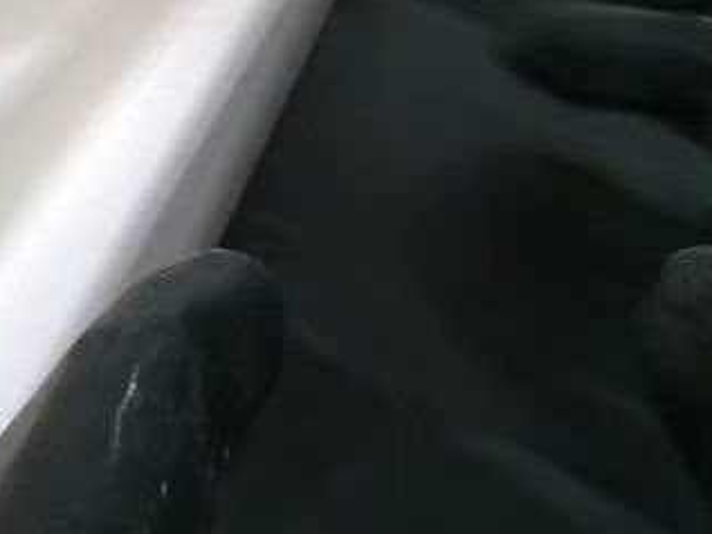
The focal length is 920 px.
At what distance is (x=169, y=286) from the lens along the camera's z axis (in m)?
0.084

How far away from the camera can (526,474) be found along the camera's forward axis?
0.186 m

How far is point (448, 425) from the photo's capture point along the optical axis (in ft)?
0.645

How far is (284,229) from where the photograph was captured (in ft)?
0.830

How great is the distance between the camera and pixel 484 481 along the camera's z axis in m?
0.185

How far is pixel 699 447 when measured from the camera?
84 mm

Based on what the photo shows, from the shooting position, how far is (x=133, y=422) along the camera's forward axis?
0.212 feet

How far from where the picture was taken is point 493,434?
19.5 cm
